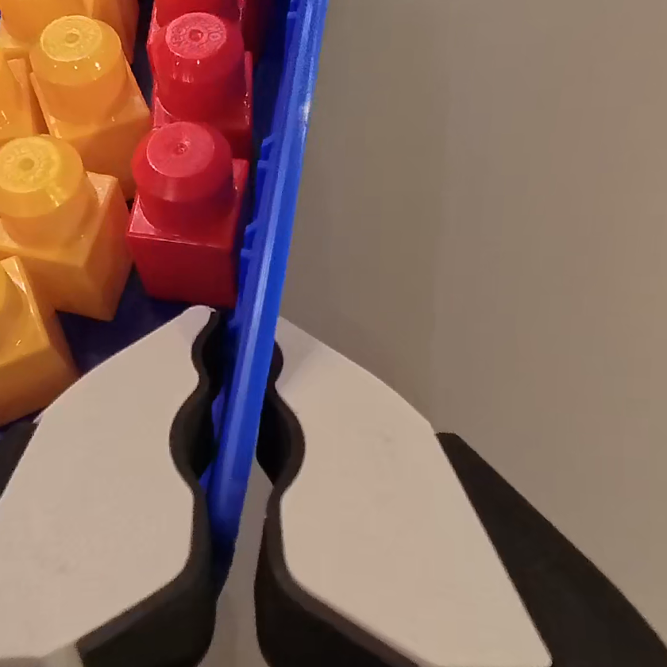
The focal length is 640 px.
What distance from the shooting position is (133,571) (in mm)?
69

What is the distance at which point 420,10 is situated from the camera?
0.915ft

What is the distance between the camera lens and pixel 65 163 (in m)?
0.16

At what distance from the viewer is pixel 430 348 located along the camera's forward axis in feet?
0.71

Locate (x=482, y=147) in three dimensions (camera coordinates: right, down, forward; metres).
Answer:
(0.052, -0.068, 0.253)

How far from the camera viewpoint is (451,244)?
234 millimetres

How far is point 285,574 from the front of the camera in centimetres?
7.2

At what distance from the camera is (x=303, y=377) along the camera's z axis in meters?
0.11

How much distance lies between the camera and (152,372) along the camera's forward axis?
0.10 meters

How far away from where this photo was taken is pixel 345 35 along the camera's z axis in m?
0.27
